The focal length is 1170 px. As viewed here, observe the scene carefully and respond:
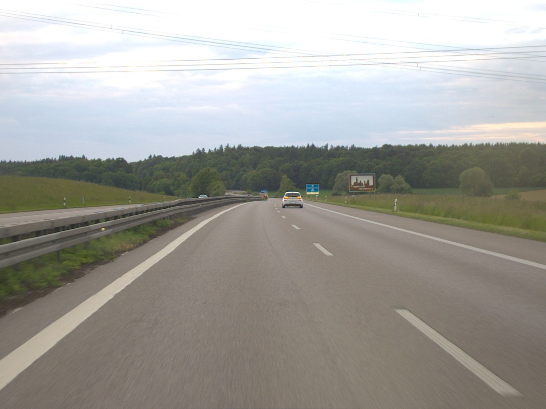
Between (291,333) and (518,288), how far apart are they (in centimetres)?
664

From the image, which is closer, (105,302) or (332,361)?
(332,361)

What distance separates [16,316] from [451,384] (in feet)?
20.2

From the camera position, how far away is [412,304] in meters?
15.1

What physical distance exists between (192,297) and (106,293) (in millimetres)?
1270

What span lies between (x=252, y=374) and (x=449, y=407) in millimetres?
1967

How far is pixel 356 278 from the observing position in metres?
19.4

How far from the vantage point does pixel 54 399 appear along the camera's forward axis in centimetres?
828

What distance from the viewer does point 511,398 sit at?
8.47 meters

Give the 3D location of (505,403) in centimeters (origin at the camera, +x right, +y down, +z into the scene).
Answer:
(165, 139, 829)

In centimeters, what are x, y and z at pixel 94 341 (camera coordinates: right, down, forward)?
(-173, 132, 1135)

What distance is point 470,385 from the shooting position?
9.02 metres

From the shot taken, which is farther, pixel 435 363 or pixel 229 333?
pixel 229 333

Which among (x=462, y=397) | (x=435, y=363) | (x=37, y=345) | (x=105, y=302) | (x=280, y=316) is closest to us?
(x=462, y=397)

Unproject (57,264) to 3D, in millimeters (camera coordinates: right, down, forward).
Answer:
(-3712, 1024, 20121)

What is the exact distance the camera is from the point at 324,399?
8.32 metres

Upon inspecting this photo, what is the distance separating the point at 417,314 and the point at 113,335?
4022 mm

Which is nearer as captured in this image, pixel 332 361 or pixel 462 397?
pixel 462 397

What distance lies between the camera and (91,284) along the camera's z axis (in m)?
17.8

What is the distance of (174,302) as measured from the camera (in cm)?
1533

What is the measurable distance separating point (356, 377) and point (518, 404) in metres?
1.51

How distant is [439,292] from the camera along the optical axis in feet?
56.4

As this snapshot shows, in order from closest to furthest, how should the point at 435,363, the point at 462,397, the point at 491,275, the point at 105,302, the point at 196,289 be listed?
the point at 462,397 < the point at 435,363 < the point at 105,302 < the point at 196,289 < the point at 491,275
